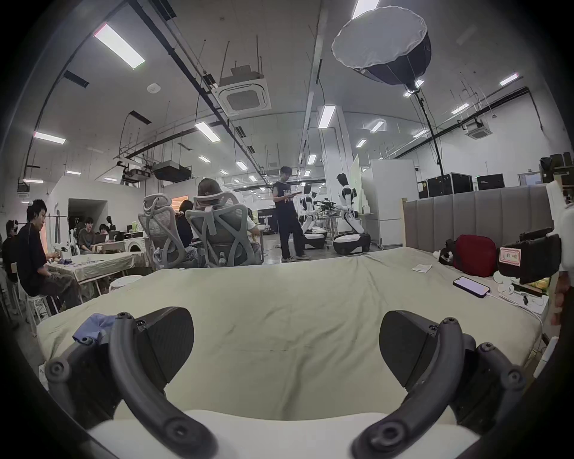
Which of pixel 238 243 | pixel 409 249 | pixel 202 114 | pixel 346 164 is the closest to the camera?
pixel 409 249

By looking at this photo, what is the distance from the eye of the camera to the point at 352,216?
3.083 m

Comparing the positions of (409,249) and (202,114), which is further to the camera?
(202,114)

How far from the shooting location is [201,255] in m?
1.667

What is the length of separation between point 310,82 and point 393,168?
3.012 m

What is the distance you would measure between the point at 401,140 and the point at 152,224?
29.121ft

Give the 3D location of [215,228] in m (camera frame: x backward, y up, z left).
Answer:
(-1.238, 0.012, 0.551)

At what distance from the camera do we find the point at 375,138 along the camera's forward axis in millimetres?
5992

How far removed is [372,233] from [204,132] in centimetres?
492.1

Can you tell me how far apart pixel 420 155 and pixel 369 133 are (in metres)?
2.568

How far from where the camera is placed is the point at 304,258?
3.194 m

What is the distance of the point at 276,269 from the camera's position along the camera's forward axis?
39.37 inches

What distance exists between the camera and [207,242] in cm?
132.4

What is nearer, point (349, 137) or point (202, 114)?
point (202, 114)

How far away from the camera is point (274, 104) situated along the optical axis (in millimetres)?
4884

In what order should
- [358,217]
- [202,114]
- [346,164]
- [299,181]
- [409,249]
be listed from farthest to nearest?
[299,181], [346,164], [202,114], [358,217], [409,249]

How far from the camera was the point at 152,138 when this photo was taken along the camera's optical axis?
4.451m

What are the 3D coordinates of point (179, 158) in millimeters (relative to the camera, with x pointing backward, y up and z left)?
(-5939, 3049, 4638)

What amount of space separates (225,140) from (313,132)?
3.531 meters

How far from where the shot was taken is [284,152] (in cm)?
742.3

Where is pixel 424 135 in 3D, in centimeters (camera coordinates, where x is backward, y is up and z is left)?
(-516.6, 417.5, -605.0)

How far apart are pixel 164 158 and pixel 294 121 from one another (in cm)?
569.2
